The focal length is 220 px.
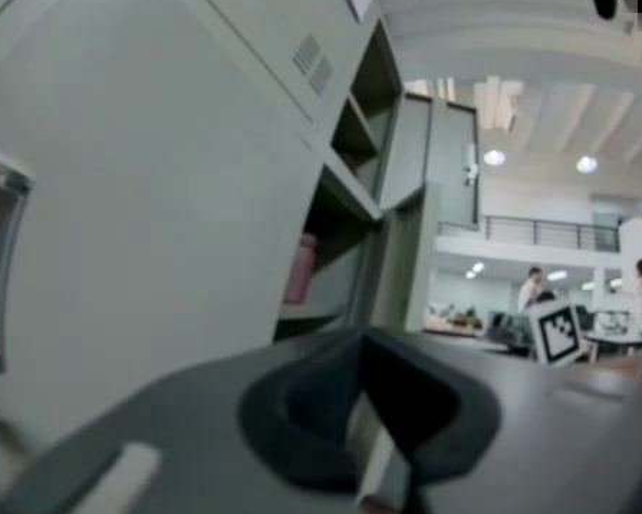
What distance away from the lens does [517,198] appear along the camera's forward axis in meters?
4.34

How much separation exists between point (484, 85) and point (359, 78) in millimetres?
4454

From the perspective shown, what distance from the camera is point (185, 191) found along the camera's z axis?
14.7 centimetres

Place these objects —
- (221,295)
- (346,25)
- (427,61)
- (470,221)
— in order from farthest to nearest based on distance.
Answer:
1. (427,61)
2. (470,221)
3. (346,25)
4. (221,295)

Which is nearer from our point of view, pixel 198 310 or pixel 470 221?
pixel 198 310

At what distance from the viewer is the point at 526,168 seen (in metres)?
3.86

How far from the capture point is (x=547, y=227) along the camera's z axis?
403.1 cm

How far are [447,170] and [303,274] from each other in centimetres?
45.3

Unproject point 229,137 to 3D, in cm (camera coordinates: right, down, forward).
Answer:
(-8.1, -9.7, 16.2)

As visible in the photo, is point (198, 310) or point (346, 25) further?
point (346, 25)

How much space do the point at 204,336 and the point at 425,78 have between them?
5.827 feet

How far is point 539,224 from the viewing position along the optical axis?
417.4cm

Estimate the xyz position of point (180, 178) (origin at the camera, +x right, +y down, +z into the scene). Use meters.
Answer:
(-0.104, -0.052, 0.141)

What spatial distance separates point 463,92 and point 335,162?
4.91 meters

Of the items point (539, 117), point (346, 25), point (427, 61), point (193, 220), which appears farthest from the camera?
point (539, 117)

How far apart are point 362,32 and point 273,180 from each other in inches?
14.54

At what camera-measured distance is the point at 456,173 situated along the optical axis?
473mm

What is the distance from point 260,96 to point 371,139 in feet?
1.39

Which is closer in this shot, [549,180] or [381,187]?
[381,187]

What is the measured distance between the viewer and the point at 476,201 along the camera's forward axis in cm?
45.2

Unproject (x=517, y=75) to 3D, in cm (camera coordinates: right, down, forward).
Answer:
(122.2, -113.6, 72.0)

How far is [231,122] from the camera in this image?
0.16 meters

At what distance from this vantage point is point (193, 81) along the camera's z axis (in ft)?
0.40
